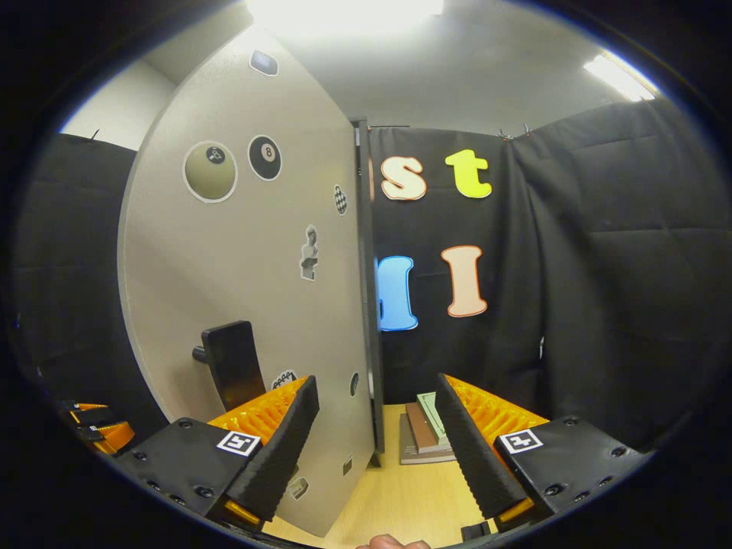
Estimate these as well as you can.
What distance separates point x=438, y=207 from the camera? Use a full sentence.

The range from the camera to point x=438, y=207 is 90.7 cm.

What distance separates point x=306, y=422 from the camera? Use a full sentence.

The range from the camera to point x=306, y=422 is 10.8 cm.

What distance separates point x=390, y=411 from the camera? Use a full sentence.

The range from the camera to point x=390, y=411 is 73.1 cm.

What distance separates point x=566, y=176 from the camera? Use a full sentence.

The range from the camera to point x=566, y=176 is 61.6 cm.

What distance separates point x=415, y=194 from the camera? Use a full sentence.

The range from the camera to point x=415, y=194 is 90.4 cm.

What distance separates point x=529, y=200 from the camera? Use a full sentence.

The range from the camera to point x=529, y=200 is 81.6 cm.

